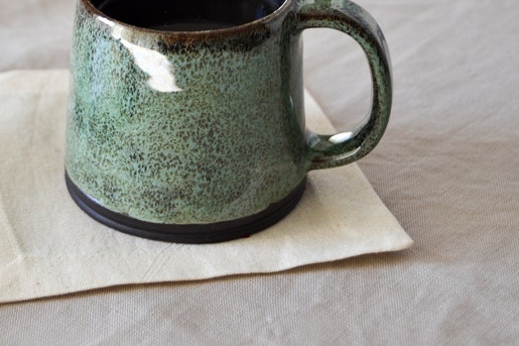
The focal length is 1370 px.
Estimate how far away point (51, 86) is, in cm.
64.1
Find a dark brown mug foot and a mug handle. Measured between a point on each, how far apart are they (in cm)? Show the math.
Dark brown mug foot: at (187, 230), depth ≈ 53.1 cm
Mug handle: at (378, 70), depth ≈ 52.4 cm
Difference in the image plane ≈ 9.5 cm
Depth difference = 53.1 − 52.4 = 0.7 cm
Straight-line distance = √(difference in the image plane² + depth difference²) = √(9.5² + 0.7²) = 9.5 cm
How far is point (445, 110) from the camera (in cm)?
61.5
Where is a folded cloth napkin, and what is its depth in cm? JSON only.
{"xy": [97, 255], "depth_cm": 53.2}
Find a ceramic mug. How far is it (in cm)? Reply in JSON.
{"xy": [202, 92], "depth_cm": 50.3}
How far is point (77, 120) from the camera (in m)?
0.54
